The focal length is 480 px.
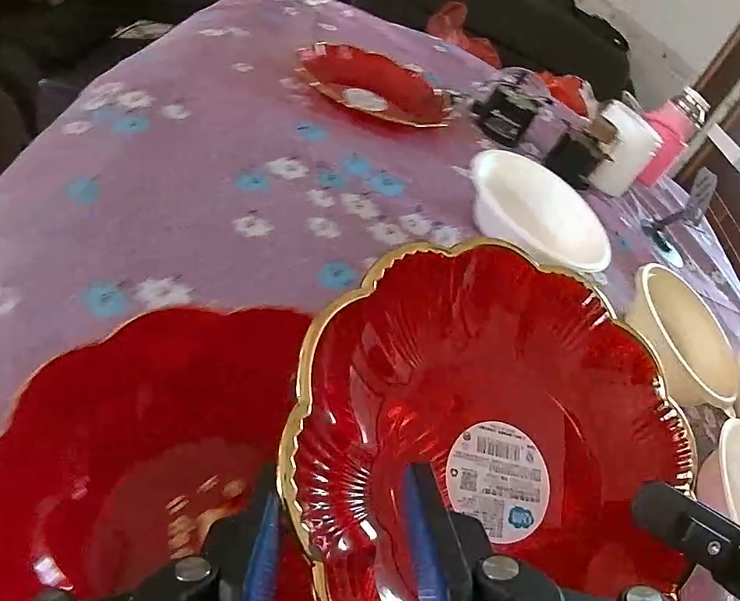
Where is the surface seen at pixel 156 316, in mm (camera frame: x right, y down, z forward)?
(-81, 5, 169)

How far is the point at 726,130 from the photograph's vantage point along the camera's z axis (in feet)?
4.109

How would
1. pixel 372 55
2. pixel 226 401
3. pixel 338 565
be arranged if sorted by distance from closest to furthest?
pixel 338 565
pixel 226 401
pixel 372 55

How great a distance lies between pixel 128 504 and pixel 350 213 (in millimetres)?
237

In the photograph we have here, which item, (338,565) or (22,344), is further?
(22,344)

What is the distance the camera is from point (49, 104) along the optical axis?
927 millimetres

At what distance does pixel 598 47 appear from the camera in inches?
54.85

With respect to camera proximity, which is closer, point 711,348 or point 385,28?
point 711,348

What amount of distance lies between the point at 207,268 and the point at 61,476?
0.142 meters

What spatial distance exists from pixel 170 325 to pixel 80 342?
0.057 meters

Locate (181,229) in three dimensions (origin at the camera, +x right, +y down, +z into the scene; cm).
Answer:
(-10.7, -4.3, 25.9)

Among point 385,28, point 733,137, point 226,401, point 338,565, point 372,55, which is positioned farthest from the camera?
point 733,137

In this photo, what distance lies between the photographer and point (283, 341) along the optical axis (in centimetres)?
19.3

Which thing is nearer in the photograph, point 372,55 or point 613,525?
point 613,525

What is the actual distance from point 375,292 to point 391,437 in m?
0.045

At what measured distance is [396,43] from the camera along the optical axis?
613 millimetres

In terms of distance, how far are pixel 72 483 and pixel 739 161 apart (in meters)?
1.697

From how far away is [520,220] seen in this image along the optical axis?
1.327 ft

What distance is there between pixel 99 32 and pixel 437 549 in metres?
1.442

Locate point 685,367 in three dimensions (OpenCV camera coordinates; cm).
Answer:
(24.0, 4.4, 30.4)

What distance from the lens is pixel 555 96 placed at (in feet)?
3.689

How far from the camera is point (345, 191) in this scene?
1.127ft

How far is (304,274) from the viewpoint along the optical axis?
0.277 meters
